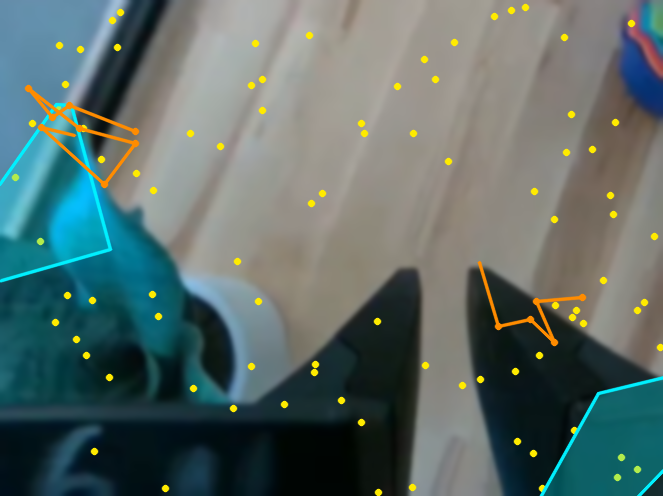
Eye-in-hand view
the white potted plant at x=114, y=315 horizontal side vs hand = left
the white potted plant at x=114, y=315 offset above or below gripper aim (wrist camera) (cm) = down by 6.9
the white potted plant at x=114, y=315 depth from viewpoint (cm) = 23.0
